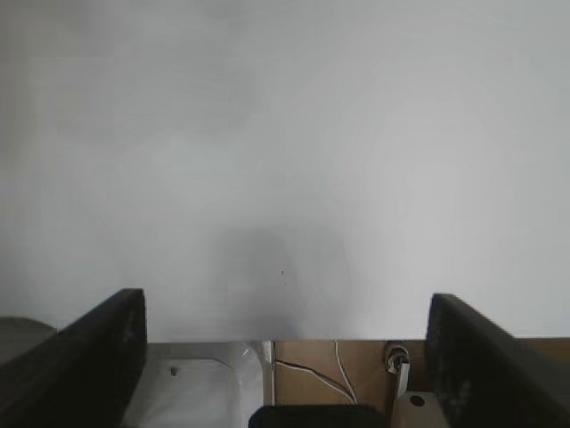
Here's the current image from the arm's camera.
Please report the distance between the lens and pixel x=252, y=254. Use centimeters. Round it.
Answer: 30
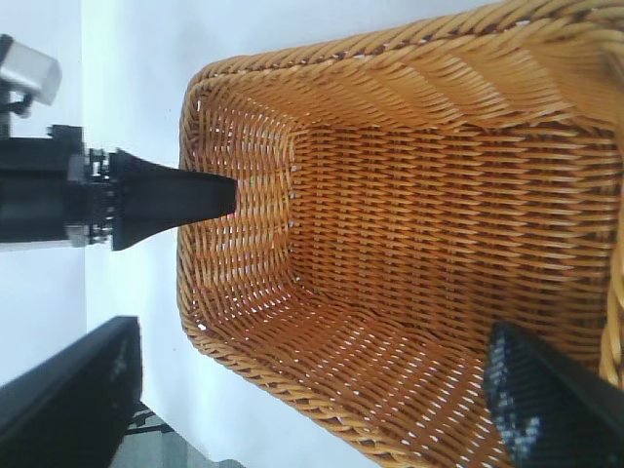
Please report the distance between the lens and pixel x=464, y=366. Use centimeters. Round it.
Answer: 26
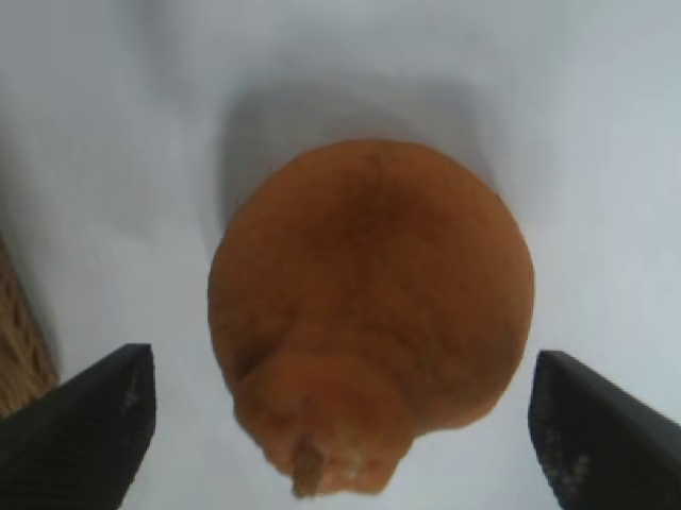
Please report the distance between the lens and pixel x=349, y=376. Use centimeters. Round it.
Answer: 10
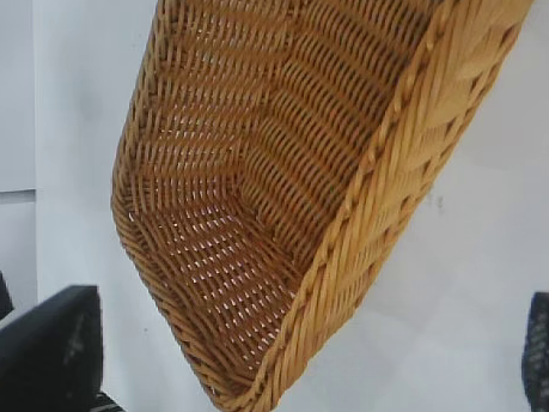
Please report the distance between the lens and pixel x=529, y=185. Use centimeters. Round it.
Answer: 26
